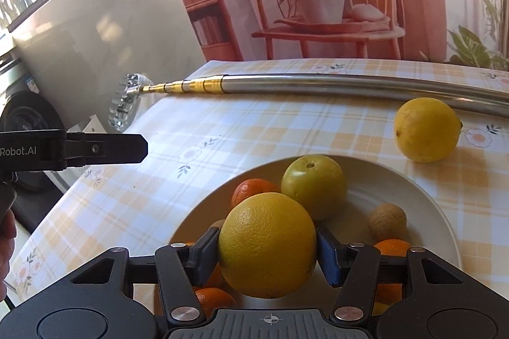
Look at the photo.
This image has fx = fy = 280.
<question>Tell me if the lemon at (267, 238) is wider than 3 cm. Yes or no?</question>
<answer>Yes.</answer>
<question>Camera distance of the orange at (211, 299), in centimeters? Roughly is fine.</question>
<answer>15 cm.</answer>
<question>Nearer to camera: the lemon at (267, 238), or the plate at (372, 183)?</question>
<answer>The lemon.</answer>
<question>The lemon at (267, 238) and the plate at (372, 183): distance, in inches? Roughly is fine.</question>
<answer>5 in.</answer>
